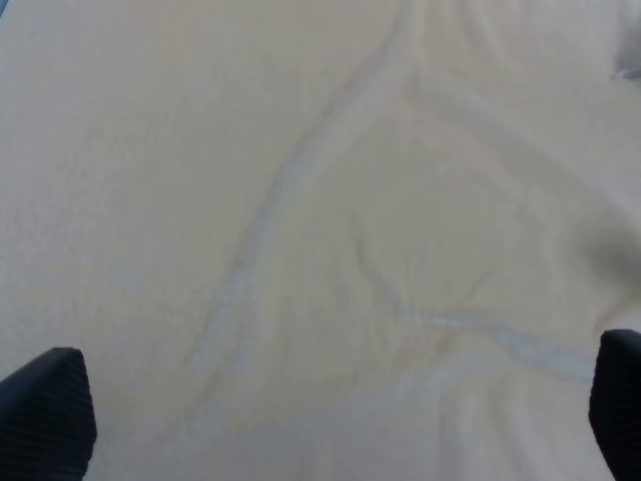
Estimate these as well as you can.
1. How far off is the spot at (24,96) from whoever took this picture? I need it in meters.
0.48 meters
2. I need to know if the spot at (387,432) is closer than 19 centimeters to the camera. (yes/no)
no
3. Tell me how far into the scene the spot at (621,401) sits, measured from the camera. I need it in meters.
0.11 meters
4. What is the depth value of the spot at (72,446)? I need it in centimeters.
11 centimeters
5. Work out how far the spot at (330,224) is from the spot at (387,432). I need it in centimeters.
15 centimeters
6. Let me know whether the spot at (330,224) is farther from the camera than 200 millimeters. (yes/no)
yes
